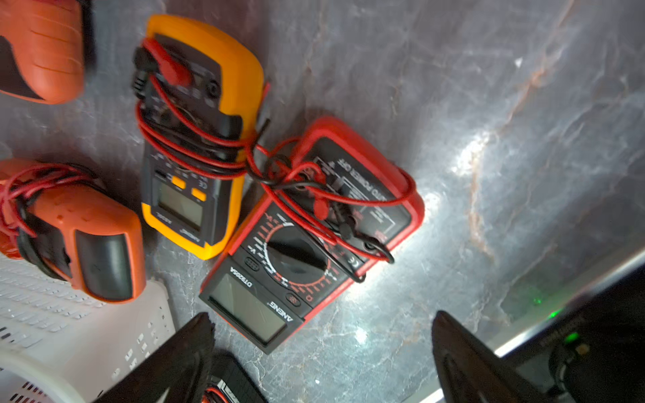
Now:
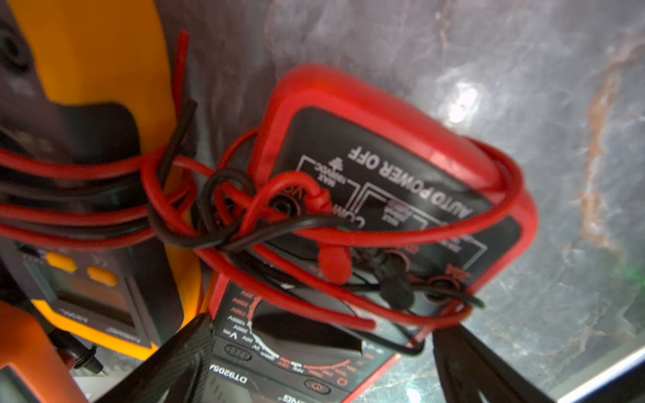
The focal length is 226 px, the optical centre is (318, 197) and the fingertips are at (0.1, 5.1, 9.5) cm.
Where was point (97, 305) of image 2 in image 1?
[179, 215]
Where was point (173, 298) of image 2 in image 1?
[225, 221]
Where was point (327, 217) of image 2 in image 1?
[322, 185]
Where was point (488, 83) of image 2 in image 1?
[415, 137]
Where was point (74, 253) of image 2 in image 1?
[190, 178]
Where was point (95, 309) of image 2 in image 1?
[177, 216]
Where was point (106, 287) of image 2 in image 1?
[197, 201]
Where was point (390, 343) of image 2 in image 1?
[343, 267]
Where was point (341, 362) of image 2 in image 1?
[311, 283]
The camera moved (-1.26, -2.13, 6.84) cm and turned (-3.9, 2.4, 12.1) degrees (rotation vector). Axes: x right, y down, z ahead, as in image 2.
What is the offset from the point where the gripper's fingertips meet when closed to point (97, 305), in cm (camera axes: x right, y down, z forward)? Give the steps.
In image 1: (179, 215)
Lens distortion: small
Corrected for the turn = (179, 215) rotated by (3.9, -2.4, -12.1) degrees = (172, 230)
Shift in x = 172 - 97 = 75 px
Pixels from centre = 172 - 318 = -146 px
Depth = (focal length × move right - pixels from centre × move ahead) / shift = (226 × (-1.26) - (-146) × 6.84) / 75 = (-284.76 - (-998.64)) / 75 = 713.88 / 75 = 9.5 cm
Right of the camera ≈ -9.4 cm
Down from the camera ≈ 4.3 cm
From the fingertips = (right, down, depth) - fingertips = (-9.4, 4.3, 9.5) - (0.1, 5.1, 9.5) = (-9.5, -0.8, 0.0) cm
Between the fingers? no
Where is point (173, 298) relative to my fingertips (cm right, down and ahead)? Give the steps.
In image 1: (225, 221)
Lens distortion: small
Corrected for the turn = (225, 221) rotated by (3.9, -2.4, -12.1) degrees = (220, 226)
Shift in y = 226 - 298 = -72 px
Pixels from centre = 226 - 197 = 29 px
Depth = (focal length × move down - pixels from centre × move ahead) / shift = (226 × (-2.13) - 29 × 6.84) / (-72) = (-481.38 - 198.36) / (-72) = -679.74 / (-72) = 9.4 cm
Right of the camera ≈ -6.1 cm
Down from the camera ≈ 3.9 cm
From the fingertips = (right, down, depth) - fingertips = (-6.1, 3.9, 9.4) - (0.1, 5.1, 9.5) = (-6.2, -1.2, -0.1) cm
Between the fingers? no
